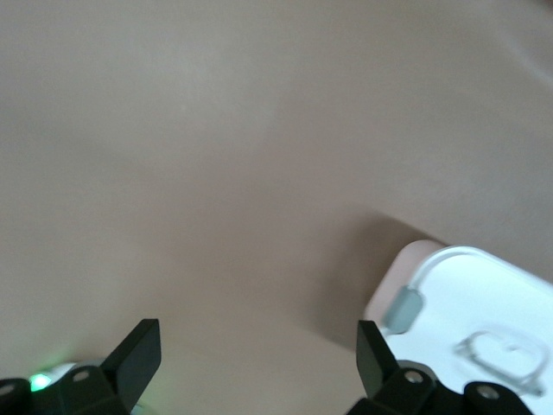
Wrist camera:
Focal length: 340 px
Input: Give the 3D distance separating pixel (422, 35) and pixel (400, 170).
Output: ~0.216 m
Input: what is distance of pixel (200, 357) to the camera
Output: ~0.633 m
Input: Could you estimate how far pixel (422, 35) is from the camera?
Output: ~0.528 m
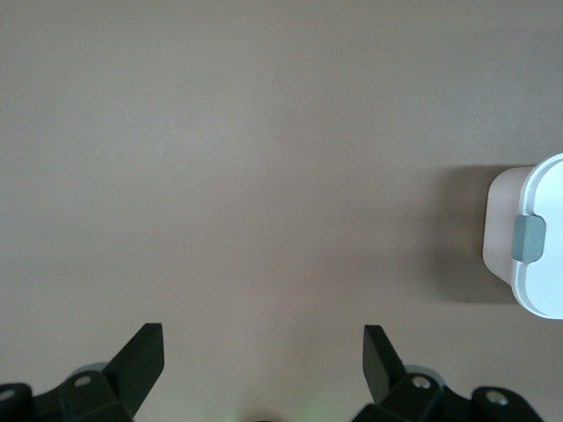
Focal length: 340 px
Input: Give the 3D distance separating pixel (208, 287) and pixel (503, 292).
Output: ~0.553 m
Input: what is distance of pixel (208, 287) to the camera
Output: ~0.647 m
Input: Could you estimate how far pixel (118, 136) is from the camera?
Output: ~0.614 m
